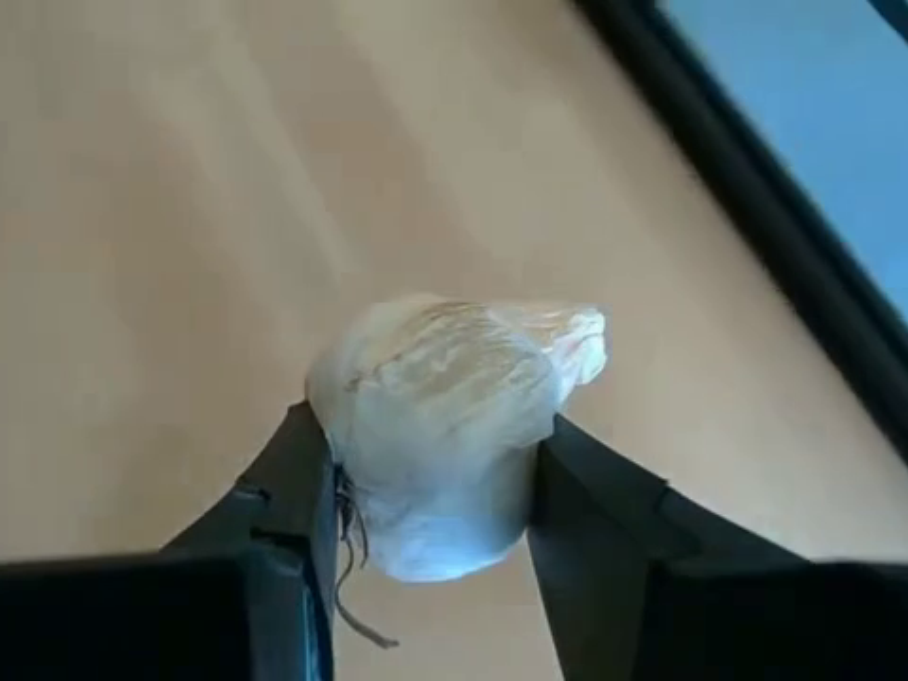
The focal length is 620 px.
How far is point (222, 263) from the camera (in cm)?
24.9
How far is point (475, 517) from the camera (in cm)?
8.9
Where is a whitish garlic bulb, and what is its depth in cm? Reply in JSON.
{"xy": [449, 417], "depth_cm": 8.5}
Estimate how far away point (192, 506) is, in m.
0.227
